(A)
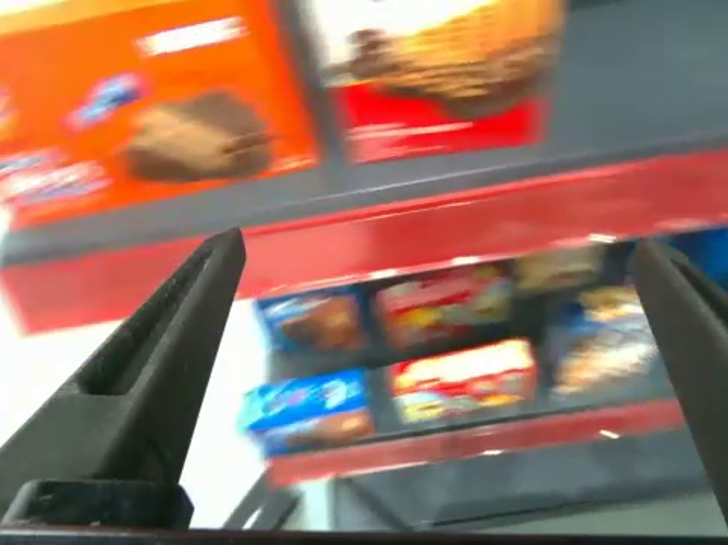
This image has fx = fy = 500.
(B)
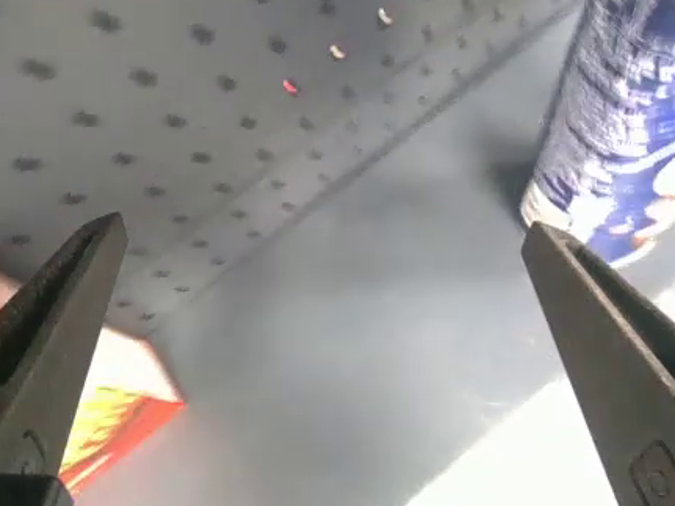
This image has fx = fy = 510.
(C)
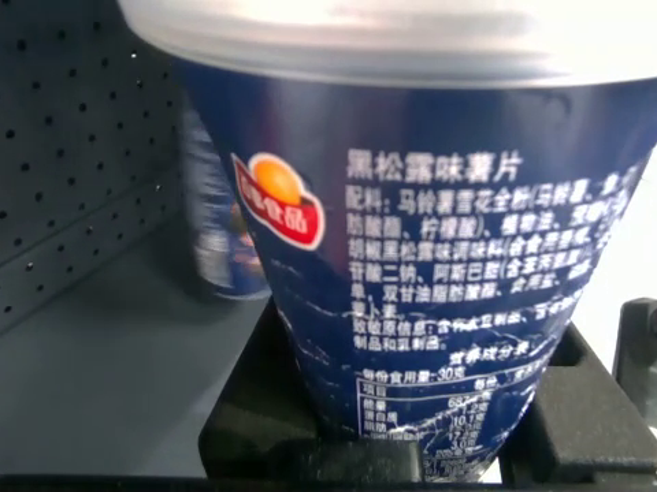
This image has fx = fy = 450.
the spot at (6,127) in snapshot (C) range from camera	291 mm
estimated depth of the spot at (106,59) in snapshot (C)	328 mm
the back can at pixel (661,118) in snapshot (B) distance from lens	168 mm
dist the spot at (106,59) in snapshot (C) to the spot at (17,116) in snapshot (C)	72 mm
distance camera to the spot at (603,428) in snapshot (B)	99 mm
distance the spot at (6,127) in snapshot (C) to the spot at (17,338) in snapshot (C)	153 mm
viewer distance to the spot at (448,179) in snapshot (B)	295 mm
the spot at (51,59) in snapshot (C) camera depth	296 mm
